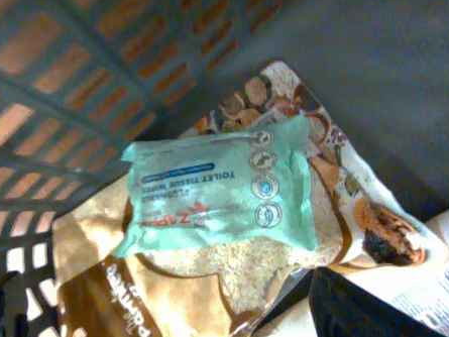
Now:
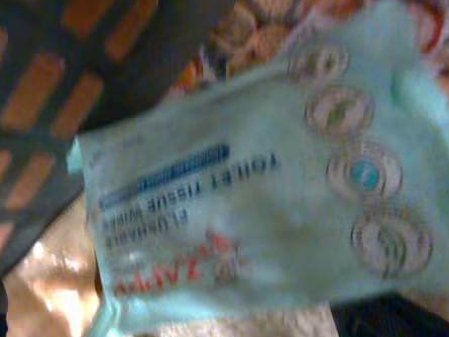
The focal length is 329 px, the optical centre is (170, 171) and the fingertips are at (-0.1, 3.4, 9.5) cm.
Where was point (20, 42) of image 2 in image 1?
[130, 93]
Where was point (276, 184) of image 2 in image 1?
[231, 184]
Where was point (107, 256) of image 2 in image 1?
[140, 206]
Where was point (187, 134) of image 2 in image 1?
[195, 154]
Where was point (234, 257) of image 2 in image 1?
[205, 214]
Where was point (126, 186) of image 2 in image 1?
[159, 173]
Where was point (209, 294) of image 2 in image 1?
[190, 230]
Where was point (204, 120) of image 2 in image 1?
[205, 150]
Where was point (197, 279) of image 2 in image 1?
[185, 223]
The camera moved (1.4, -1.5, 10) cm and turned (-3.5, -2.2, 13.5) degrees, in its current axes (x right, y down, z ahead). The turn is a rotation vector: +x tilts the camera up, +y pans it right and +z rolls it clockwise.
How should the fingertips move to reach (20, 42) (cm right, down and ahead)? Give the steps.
Match in image 1: (130, 93)
Lens distortion: small
Corrected for the turn = (130, 93) rotated by (3.5, 2.2, -13.5) degrees = (123, 82)
Disparity in x = 123 - 20 = 103 px
Pixels from centre = 123 - 170 = -47 px
Depth = (focal length * move right - pixels from centre * move ahead) / disparity = (329 * 1.4 - (-47) * 10) / 103 = (460.6 - (-470)) / 103 = 930.6 / 103 = 9.0 cm
Right of the camera = (x - centre x) * depth / focal length = (20 - 170) * 9.0 / 329 = -4.1 cm
Down from the camera = (y - centre y) * depth / focal length = (42 - 171) * 9.0 / 329 = -3.5 cm
Offset = (right, down, depth) - fingertips = (-4.1, -3.5, 9.0) - (-0.1, 3.4, 9.5) = (-4.0, -6.9, -0.5) cm
Between the fingers? no
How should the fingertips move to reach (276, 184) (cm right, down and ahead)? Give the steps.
Match in image 1: (231, 184)
Lens distortion: small
Corrected for the turn = (231, 184) rotated by (3.5, 2.2, -13.5) degrees = (243, 148)
Disparity in y = 148 - 184 = -36 px
Pixels from centre = 148 - 171 = -23 px
Depth = (focal length * move down - pixels from centre * move ahead) / disparity = (329 * (-1.5) - (-23) * 10) / (-36) = (-493.5 - (-230)) / (-36) = -263.5 / (-36) = 7.3 cm
Right of the camera = (x - centre x) * depth / focal length = (276 - 170) * 7.3 / 329 = 2.4 cm
Down from the camera = (y - centre y) * depth / focal length = (184 - 171) * 7.3 / 329 = 0.3 cm
Offset = (right, down, depth) - fingertips = (2.4, 0.3, 7.3) - (-0.1, 3.4, 9.5) = (2.5, -3.1, -2.2) cm
Between the fingers? no
